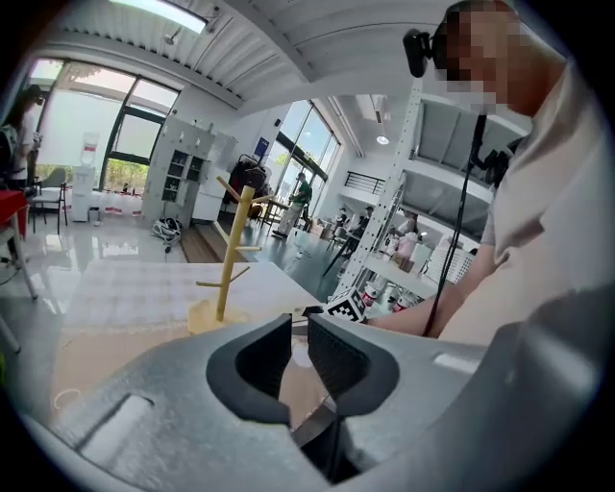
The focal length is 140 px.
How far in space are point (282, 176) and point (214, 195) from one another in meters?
2.54

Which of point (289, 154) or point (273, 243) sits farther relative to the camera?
point (289, 154)

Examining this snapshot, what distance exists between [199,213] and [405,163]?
10.021ft

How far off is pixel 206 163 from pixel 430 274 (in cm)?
324.2

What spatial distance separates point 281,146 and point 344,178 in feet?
11.94

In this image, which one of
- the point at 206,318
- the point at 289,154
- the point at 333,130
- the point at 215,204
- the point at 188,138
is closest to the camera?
the point at 206,318

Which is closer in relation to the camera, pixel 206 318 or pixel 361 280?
pixel 206 318

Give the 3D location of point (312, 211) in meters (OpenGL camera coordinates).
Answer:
(0.329, 1.415, -6.224)

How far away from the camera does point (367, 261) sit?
21.73 inches

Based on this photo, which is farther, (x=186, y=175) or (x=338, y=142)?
(x=338, y=142)

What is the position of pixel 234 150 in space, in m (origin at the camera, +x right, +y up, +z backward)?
(-1.562, 2.094, -2.719)

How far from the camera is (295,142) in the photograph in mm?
4100

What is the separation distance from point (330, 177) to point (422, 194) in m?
5.82

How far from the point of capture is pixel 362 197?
604.1cm

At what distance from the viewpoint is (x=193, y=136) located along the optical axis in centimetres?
170.7

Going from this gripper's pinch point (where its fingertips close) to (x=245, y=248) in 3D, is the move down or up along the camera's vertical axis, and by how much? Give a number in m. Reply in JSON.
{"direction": "up", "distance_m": 0.045}

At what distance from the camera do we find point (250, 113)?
2312 mm

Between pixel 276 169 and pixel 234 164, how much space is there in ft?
4.99

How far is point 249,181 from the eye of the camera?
8.961 feet

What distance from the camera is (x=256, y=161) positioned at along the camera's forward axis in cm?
287.9

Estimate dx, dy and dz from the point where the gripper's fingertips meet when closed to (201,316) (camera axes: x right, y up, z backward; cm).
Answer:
(-27.1, -13.1, -19.0)

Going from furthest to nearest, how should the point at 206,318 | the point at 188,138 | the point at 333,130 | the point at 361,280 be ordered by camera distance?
the point at 333,130
the point at 188,138
the point at 361,280
the point at 206,318

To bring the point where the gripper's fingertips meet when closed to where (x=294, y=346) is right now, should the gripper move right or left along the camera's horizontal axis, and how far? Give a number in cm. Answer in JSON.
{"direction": "left", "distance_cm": 3.7}

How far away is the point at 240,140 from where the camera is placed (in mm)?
2707

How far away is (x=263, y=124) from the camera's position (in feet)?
9.48

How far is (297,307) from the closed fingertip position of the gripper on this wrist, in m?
0.45

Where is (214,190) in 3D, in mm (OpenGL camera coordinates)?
(-1674, 993, -2350)
